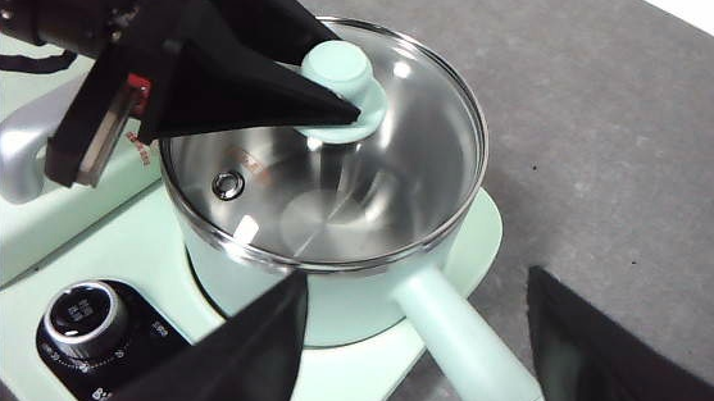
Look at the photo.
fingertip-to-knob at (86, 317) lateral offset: Left 159 millimeters
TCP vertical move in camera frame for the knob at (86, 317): Down
